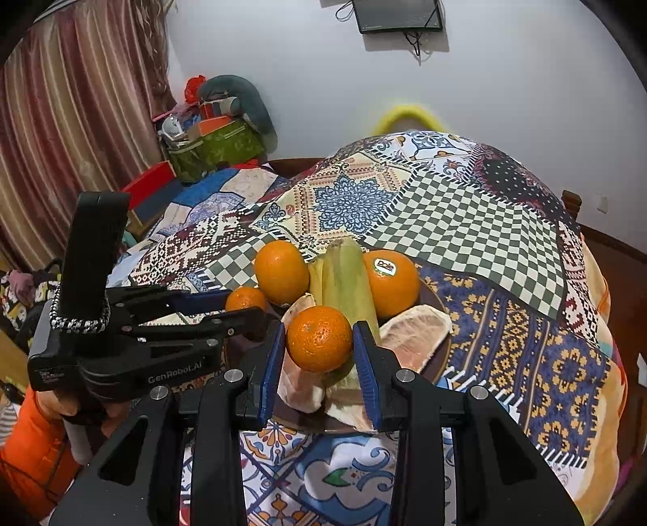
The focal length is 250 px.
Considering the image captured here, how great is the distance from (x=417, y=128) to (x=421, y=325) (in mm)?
1236

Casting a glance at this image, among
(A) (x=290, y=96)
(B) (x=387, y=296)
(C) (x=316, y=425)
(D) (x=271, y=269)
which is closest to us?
(C) (x=316, y=425)

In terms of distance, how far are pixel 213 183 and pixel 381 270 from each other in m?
0.94

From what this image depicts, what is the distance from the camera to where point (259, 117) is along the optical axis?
4.368ft

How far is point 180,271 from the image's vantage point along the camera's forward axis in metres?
0.31

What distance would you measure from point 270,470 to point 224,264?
0.747 feet

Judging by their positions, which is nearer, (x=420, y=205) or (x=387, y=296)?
(x=387, y=296)

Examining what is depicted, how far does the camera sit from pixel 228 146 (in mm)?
1332

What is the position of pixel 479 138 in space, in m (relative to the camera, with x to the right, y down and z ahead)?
(0.807, -0.641, 0.918)

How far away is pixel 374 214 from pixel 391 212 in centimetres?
2.5

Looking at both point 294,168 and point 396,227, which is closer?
point 396,227

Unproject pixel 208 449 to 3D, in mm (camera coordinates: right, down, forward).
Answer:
(-27, 45, 46)

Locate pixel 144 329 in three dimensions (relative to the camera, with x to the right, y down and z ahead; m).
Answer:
(-0.100, 0.036, 0.118)

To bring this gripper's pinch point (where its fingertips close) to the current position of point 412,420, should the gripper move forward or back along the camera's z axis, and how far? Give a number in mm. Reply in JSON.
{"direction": "back", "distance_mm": 73}

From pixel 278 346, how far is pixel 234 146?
1.57m

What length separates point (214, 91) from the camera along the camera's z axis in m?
1.21

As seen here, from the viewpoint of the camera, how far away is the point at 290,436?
152 millimetres

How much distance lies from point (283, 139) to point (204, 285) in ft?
4.94

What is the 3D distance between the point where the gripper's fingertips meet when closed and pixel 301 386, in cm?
3.8

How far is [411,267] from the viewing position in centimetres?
19.8

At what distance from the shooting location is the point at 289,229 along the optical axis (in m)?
0.33

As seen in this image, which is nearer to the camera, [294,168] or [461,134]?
[294,168]

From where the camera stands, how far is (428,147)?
39.6 centimetres

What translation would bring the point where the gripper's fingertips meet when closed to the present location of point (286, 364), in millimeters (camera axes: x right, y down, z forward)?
(-21, 31, 35)

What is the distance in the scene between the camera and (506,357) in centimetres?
15.3

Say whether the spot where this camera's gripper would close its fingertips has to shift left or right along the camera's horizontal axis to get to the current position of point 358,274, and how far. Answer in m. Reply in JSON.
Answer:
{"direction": "right", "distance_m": 0.027}

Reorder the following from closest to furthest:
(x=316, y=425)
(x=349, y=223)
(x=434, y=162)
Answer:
(x=316, y=425)
(x=349, y=223)
(x=434, y=162)
